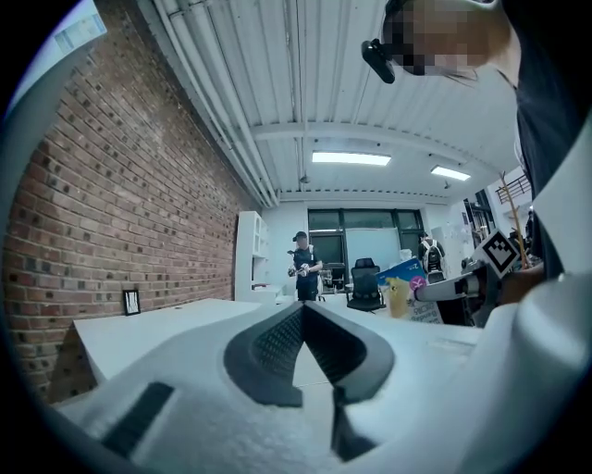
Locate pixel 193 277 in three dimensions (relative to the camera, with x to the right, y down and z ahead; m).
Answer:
(-1.014, 0.419, 1.102)

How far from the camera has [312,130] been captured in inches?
62.42

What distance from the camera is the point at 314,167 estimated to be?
8.572 feet

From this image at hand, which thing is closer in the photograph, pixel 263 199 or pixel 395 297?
pixel 395 297

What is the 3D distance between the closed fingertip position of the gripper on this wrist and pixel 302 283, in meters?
2.121

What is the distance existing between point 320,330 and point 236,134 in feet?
6.425

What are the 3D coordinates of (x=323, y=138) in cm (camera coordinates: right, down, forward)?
(35.0, -146.6, 189.3)

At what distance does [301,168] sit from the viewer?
8.618ft

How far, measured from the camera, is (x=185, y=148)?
0.944 meters

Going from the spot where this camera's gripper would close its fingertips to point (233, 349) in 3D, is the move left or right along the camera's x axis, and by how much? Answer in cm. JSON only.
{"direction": "left", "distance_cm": 3.8}

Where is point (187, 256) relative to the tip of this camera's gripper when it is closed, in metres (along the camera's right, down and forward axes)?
(-1.032, 0.160, 0.939)

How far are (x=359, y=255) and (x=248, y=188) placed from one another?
122.64 inches

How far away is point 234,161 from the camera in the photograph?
187.5 cm

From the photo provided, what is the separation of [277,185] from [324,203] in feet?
4.135

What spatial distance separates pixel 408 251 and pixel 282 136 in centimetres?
359.4

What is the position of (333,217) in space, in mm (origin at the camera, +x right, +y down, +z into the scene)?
(918, -454, 3804)

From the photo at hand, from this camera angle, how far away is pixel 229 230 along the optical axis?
187.4 centimetres

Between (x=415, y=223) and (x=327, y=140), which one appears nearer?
(x=327, y=140)

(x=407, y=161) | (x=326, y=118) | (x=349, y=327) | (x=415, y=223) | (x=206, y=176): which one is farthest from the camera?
(x=415, y=223)

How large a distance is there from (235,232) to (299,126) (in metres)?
1.799

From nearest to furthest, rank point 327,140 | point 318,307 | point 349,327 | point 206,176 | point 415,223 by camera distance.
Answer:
point 349,327
point 318,307
point 206,176
point 327,140
point 415,223

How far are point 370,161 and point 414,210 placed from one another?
342.6 centimetres

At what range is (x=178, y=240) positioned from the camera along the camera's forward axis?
3.124ft

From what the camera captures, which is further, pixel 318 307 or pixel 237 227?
pixel 237 227

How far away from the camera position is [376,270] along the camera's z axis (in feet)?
7.319

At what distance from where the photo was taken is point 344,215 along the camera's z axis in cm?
381.2

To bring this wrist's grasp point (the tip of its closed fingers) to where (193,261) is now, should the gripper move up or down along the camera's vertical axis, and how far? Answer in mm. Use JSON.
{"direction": "down", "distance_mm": 217}
